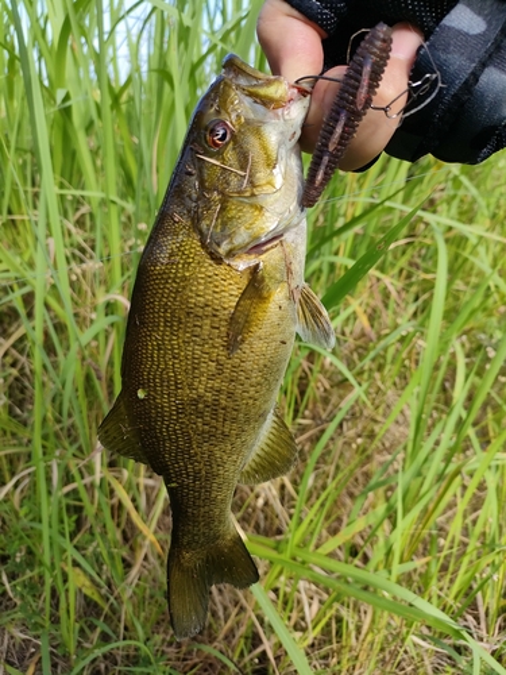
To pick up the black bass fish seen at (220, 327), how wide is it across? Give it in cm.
10.5 cm
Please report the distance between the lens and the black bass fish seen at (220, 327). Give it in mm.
503 mm
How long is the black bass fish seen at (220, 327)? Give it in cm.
29.5 cm
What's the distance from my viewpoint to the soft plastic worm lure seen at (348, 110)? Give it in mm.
427 mm
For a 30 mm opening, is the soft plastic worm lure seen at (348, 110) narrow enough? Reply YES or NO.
YES
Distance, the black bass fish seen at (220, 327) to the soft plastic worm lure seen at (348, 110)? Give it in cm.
13.4 cm
